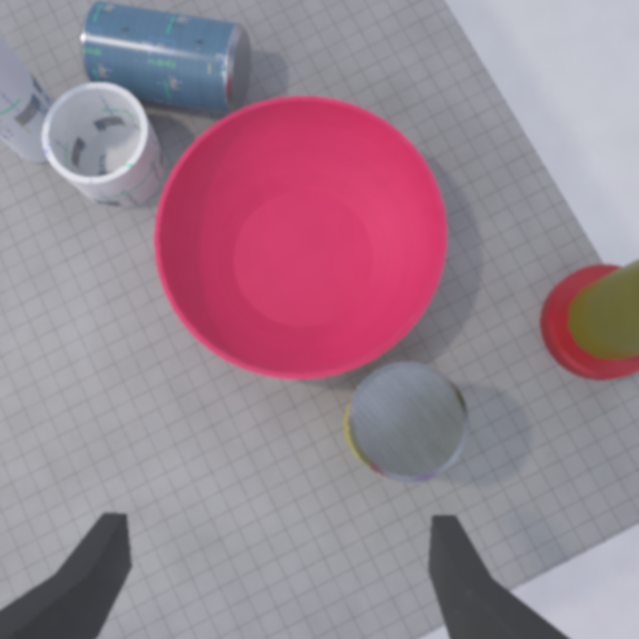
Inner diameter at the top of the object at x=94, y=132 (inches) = 2.8 inches
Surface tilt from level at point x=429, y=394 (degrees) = 0°
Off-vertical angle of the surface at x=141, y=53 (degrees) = 59°
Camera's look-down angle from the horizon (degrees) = 78°
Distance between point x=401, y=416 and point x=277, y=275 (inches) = 7.1 inches
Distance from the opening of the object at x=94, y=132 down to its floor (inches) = 2.0 inches
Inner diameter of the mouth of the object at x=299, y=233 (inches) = 8.1 inches
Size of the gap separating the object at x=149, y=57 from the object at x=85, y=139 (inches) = 0.4 inches
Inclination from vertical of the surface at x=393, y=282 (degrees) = 50°
